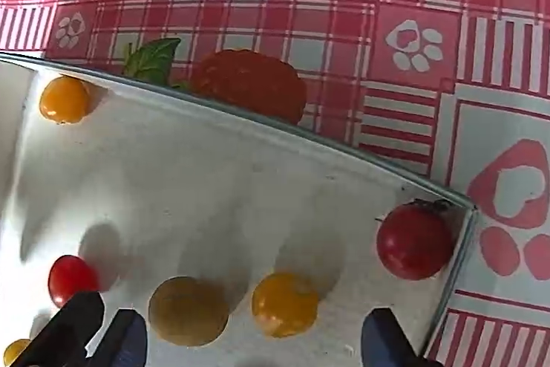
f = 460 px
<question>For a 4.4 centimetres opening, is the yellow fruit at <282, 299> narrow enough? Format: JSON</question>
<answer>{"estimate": true}</answer>
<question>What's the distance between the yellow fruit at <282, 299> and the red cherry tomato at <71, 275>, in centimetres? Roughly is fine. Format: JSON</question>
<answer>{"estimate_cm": 9}</answer>
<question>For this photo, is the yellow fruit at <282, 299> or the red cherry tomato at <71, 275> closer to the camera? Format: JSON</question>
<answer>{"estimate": "yellow fruit"}</answer>
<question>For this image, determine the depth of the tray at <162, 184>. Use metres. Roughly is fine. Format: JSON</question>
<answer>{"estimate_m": 0.18}</answer>
